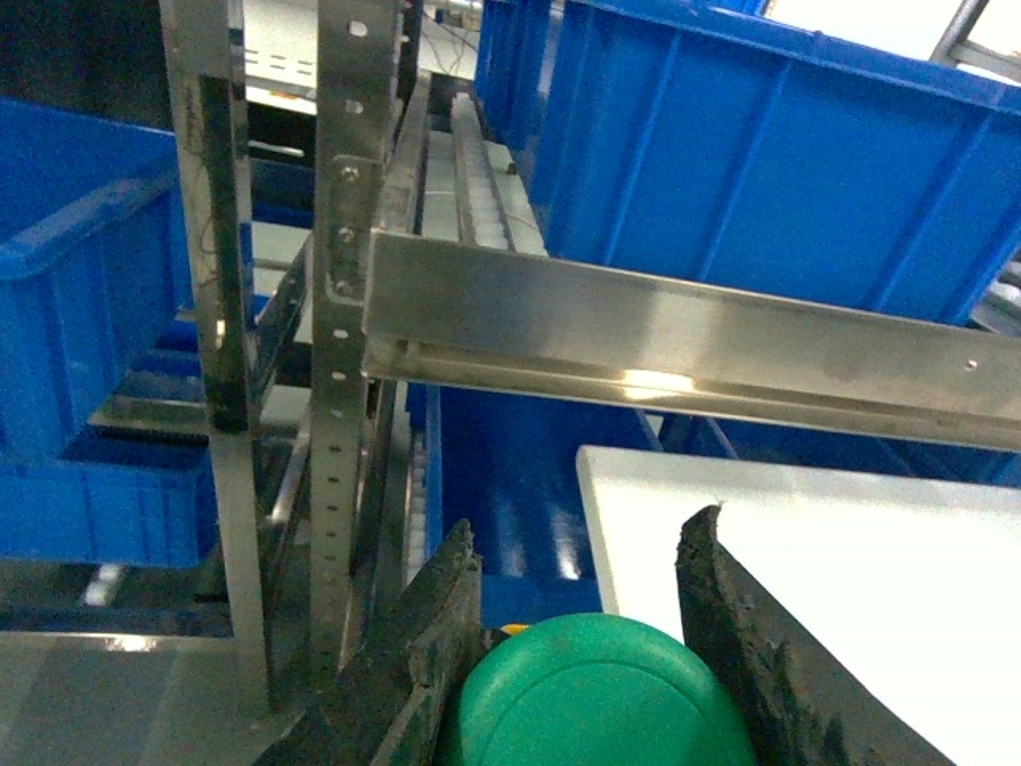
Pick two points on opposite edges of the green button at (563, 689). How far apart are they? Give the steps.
True size ≈ 3.1 cm
Endpoints: (461, 689), (723, 689)
Apparent size = 723 - 461 = 262 px
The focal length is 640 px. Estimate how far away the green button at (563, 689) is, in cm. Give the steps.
Depth = focal length * true size / apparent size = 640 * 3.1 / 262 = 7.6 cm
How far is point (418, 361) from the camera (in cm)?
44.0
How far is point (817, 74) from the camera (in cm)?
34.7
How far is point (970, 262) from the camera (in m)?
0.432
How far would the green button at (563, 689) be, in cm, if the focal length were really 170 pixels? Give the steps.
Depth = focal length * true size / apparent size = 170 * 3.1 / 262 = 2.0 cm
